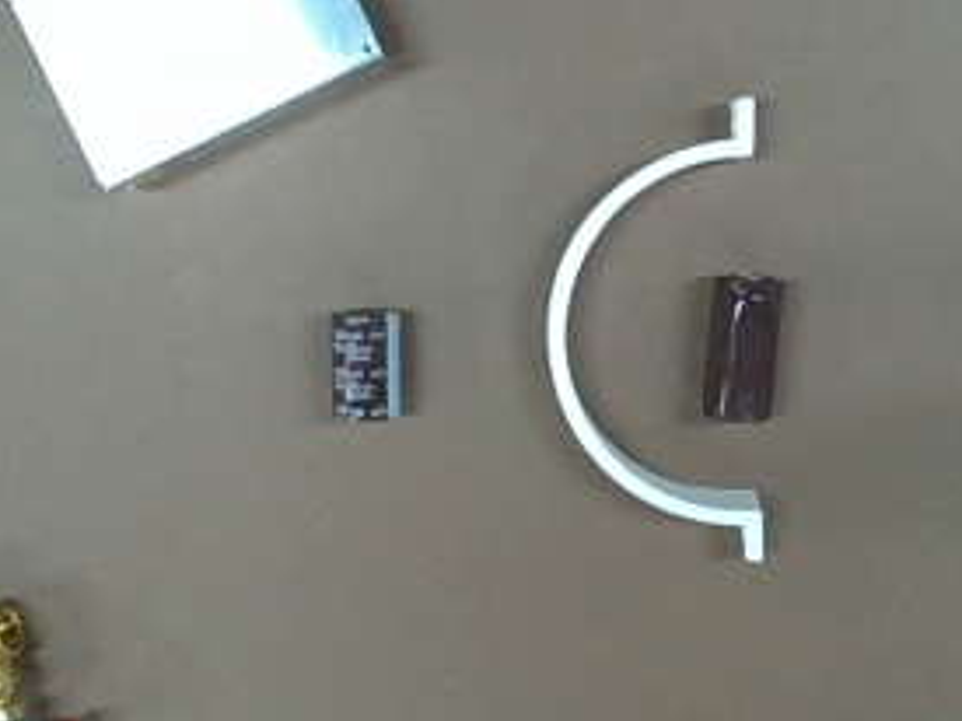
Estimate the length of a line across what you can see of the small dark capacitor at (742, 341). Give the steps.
True size ≈ 6.3 cm
Endpoints: (734, 422), (749, 276)
Size in the image = sqrt((749 - 734)^2 + (422 - 276)^2) = 147 px
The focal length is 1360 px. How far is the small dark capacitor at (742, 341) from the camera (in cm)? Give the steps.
Depth = focal length * true size / size in the image = 1360 * 6.3 / 147 = 58.3 cm
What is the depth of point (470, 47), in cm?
59.2
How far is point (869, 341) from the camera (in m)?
0.603
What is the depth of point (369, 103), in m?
0.594
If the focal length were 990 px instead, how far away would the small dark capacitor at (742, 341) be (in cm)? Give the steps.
Depth = focal length * true size / size in the image = 990 * 6.3 / 147 = 42.4 cm
